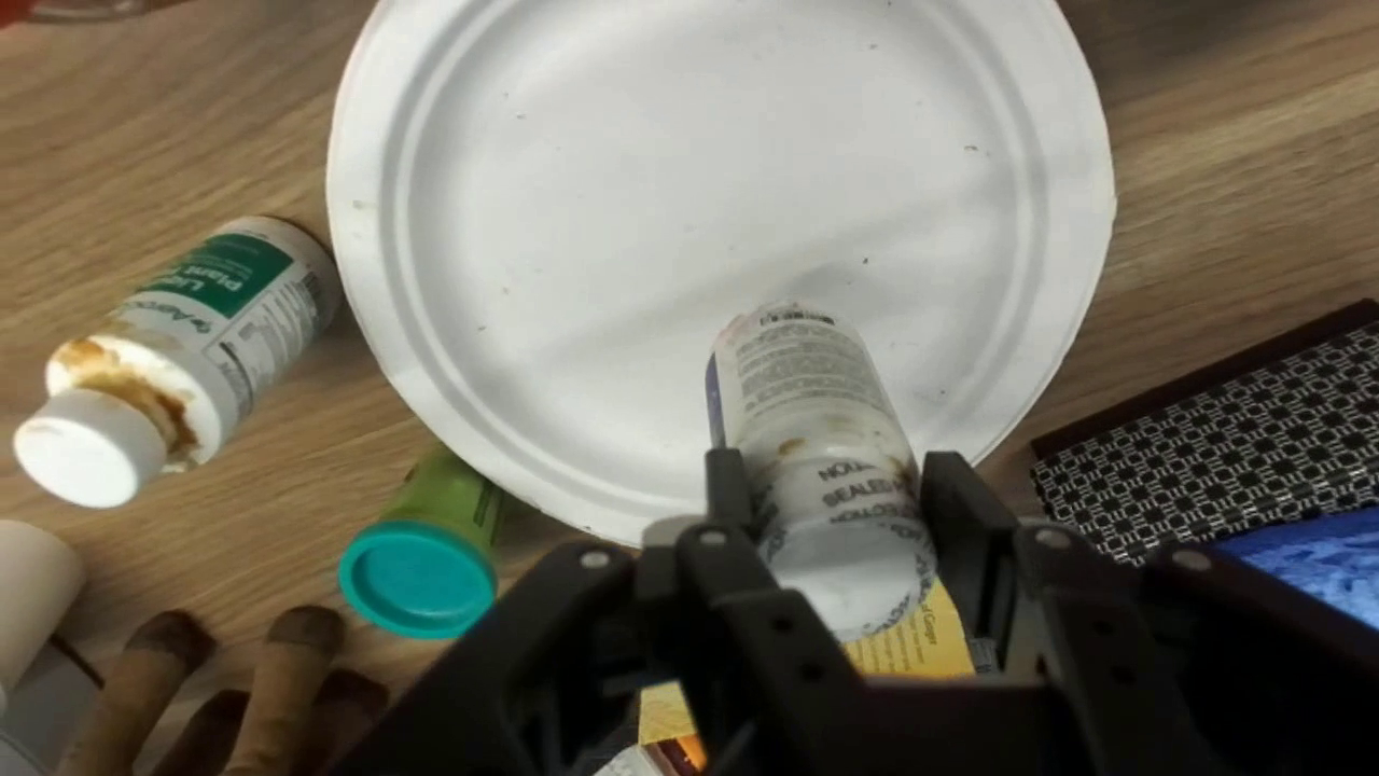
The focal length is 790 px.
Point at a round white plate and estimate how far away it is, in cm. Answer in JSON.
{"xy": [648, 193], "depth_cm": 23.4}
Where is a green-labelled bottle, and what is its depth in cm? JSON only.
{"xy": [210, 345], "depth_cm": 19.8}
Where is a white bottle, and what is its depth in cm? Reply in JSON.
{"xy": [824, 430], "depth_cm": 16.7}
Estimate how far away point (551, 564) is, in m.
0.117
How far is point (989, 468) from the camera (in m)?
0.291
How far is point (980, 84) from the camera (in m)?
0.206
